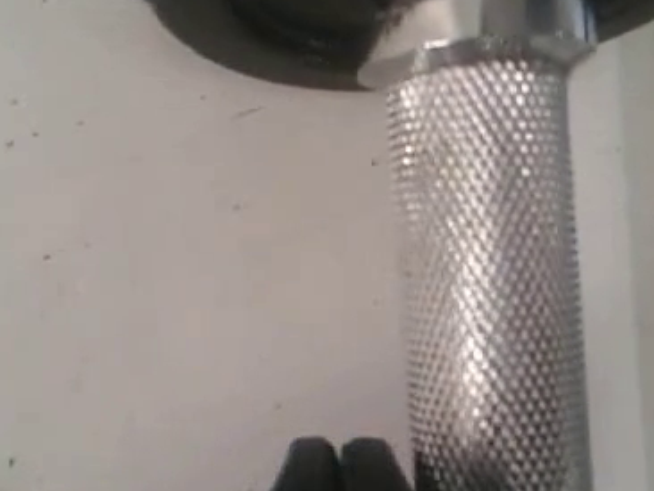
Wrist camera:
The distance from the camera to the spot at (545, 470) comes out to 99 millimeters.
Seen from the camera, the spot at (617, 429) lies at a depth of 207 millimeters.
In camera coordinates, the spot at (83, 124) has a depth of 159 millimeters.
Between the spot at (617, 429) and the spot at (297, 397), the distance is 85 millimeters.
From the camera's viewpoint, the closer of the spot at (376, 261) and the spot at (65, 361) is the spot at (65, 361).
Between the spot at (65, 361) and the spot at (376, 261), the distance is 65 millimeters.
